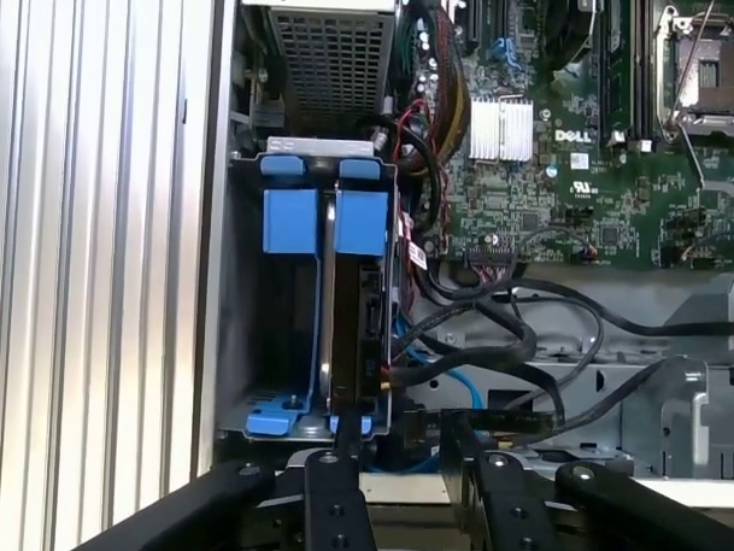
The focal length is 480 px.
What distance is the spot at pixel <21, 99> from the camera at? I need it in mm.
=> 348 mm.
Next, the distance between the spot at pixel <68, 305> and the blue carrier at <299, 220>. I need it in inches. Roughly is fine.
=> 9 in.
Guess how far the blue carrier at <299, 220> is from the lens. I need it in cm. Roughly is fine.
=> 20 cm.
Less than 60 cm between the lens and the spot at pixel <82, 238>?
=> Yes.
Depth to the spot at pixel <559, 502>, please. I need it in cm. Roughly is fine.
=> 9 cm.
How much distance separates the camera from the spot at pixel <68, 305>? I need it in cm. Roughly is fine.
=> 34 cm.
